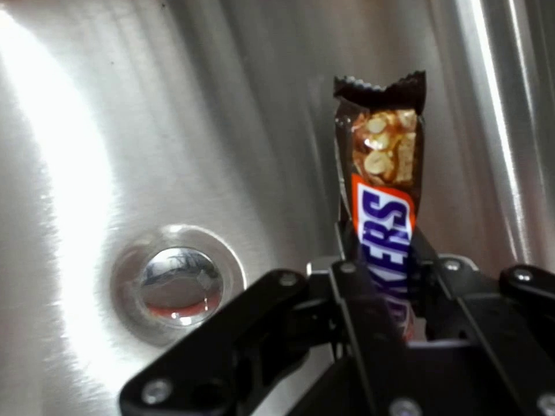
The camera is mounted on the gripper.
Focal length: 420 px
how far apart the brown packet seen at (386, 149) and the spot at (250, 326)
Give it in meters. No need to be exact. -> 0.07
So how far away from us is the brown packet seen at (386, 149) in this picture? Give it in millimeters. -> 139
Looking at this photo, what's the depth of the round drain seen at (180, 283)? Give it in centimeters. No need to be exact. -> 23
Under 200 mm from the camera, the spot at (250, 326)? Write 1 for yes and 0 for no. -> 1
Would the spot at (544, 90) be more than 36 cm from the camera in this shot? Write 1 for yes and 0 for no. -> 0
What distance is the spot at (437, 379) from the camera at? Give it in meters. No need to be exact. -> 0.08
